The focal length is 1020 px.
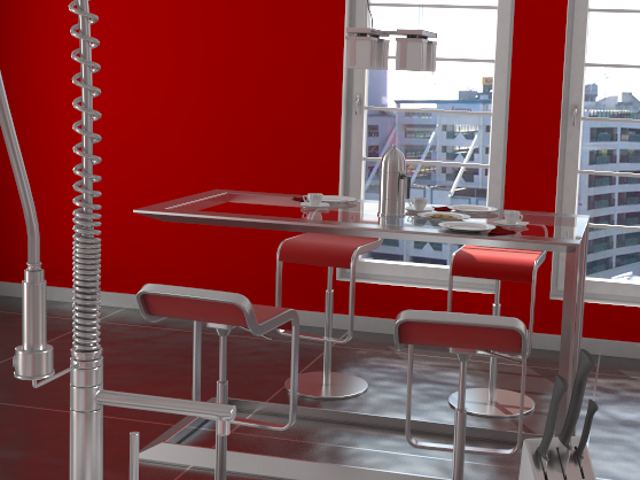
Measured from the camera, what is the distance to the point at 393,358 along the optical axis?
18.5 ft

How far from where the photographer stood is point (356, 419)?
4591mm

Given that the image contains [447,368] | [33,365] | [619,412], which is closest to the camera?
[33,365]

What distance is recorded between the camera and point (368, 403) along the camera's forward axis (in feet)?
16.0

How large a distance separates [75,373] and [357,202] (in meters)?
3.14

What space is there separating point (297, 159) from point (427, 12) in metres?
1.18

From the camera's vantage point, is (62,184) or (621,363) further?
(62,184)

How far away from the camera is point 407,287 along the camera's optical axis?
612 cm

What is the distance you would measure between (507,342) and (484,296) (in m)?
2.95

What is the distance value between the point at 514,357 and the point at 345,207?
111cm

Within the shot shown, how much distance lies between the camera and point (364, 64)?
3.88 m

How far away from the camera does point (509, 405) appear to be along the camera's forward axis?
484 cm

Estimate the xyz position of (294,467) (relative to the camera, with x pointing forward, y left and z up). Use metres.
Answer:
(4.00, 0.10, -0.88)

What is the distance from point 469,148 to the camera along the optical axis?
6000 millimetres

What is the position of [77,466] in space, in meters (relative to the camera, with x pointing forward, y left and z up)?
(1.35, 0.31, -0.29)

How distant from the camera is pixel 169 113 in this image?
6415 mm

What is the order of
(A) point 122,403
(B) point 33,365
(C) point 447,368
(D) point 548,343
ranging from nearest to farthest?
(B) point 33,365 < (A) point 122,403 < (C) point 447,368 < (D) point 548,343

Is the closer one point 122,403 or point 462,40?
point 122,403

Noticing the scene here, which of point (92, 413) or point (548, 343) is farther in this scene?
point (548, 343)

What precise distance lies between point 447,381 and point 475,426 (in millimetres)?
812

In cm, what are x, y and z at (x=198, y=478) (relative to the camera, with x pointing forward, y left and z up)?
(397, 46, -91)

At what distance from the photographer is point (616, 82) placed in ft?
18.7

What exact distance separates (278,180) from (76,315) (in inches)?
195
